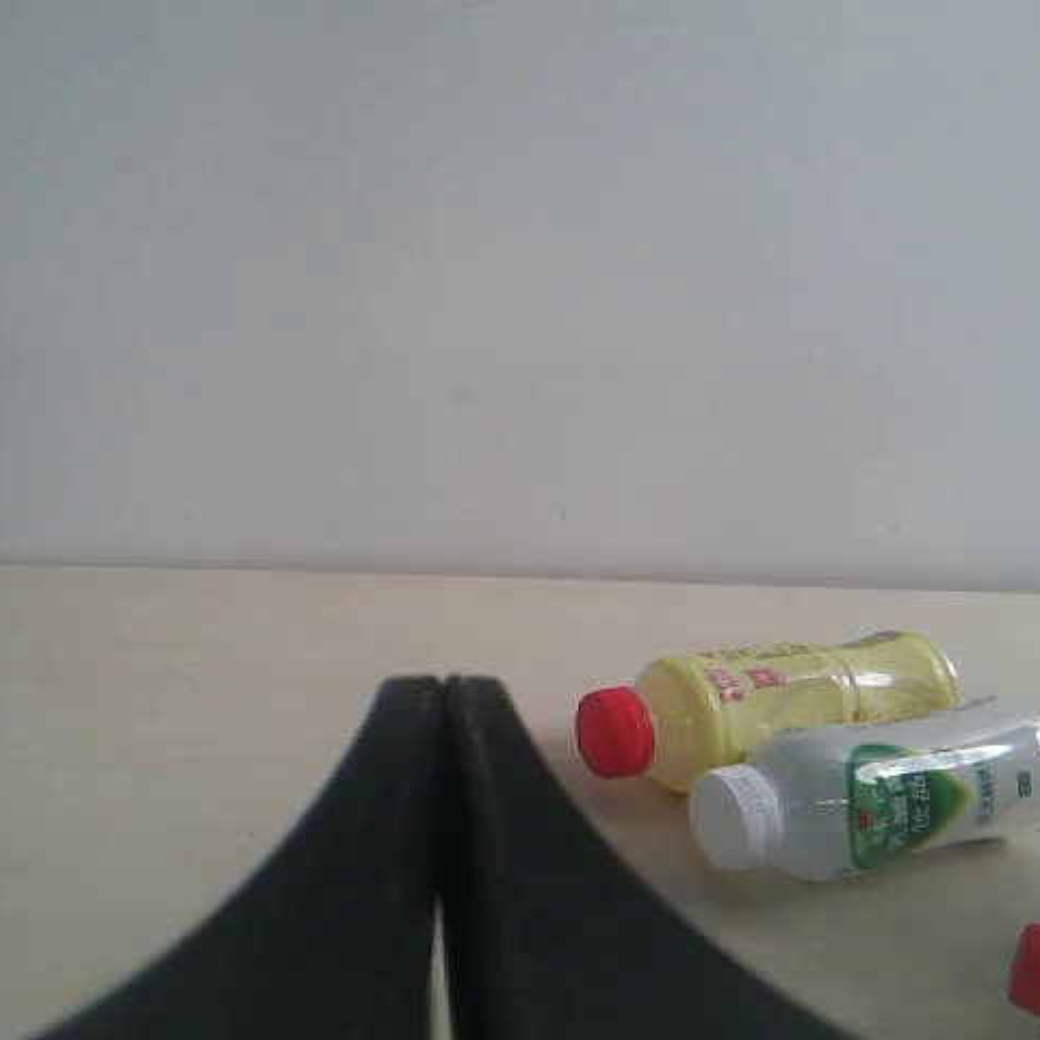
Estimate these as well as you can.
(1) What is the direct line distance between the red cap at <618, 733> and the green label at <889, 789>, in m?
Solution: It's about 0.114 m.
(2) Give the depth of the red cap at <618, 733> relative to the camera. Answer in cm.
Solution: It's 48.9 cm away.
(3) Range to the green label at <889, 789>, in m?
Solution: Roughly 0.444 m from the viewpoint.
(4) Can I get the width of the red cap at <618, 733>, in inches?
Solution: 1.5 in wide.
